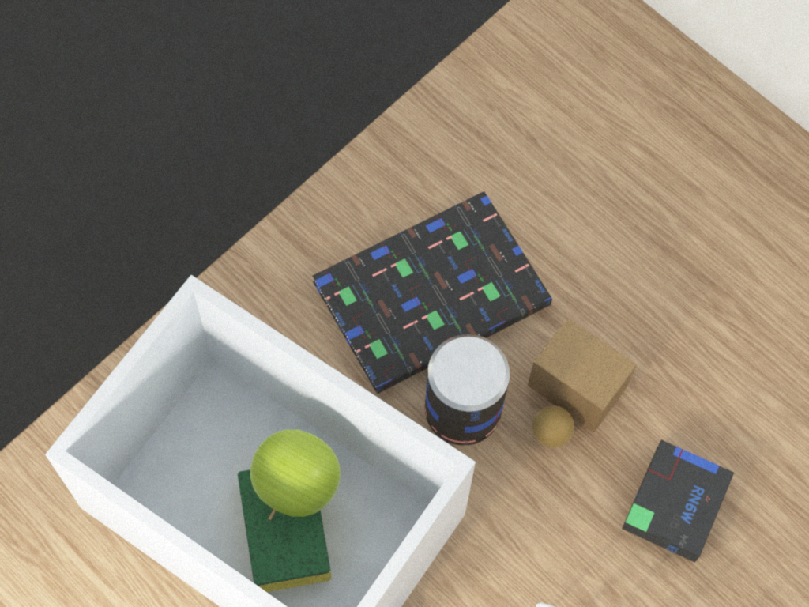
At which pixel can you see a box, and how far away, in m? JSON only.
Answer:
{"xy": [678, 501], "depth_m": 1.442}

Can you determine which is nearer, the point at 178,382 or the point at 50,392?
the point at 178,382

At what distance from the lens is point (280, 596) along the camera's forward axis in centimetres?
142.5

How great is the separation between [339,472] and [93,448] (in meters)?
0.216

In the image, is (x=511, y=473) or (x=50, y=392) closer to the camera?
(x=511, y=473)

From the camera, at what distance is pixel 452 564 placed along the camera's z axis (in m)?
1.442

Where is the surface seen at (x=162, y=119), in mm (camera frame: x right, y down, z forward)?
(-365, -277, 2339)

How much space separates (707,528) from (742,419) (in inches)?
5.01

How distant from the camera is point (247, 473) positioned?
1430mm

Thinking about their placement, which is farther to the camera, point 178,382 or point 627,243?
point 627,243

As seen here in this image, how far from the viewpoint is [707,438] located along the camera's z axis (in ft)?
4.901

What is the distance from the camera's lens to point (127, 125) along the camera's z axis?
2.335 meters

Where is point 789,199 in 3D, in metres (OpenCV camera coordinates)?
(0.396, -0.107, 1.595)

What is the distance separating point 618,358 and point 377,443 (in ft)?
0.798

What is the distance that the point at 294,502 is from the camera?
1351mm

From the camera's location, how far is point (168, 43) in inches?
94.14

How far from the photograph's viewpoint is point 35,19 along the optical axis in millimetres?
2404

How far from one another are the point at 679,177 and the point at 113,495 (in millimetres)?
677
